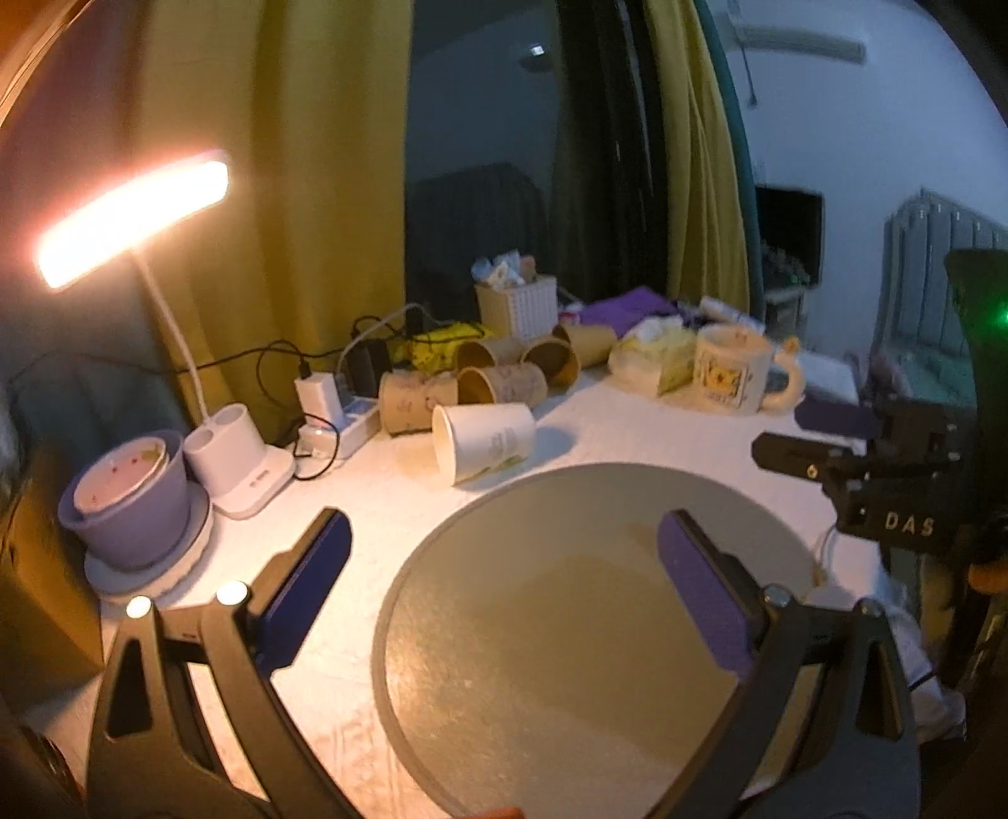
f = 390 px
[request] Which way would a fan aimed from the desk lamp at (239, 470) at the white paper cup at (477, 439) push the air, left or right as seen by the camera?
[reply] right
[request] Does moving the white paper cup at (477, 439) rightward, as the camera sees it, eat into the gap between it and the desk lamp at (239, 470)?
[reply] no
